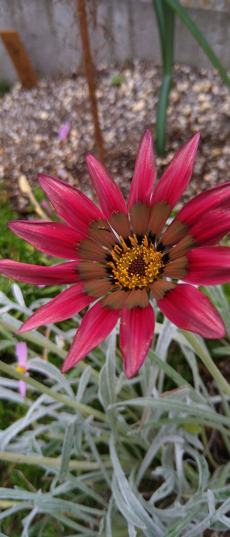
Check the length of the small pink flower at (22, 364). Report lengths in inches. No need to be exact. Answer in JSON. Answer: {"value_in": 1}
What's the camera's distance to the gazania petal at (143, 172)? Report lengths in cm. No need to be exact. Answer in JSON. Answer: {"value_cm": 20}
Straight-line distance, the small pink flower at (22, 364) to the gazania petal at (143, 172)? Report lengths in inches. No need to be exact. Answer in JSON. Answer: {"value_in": 4}
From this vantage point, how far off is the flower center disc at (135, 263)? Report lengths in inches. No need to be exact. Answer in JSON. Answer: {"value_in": 9}
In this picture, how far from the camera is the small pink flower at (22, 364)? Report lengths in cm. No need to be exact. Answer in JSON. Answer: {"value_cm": 27}
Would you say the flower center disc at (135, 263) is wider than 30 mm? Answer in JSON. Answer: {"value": false}
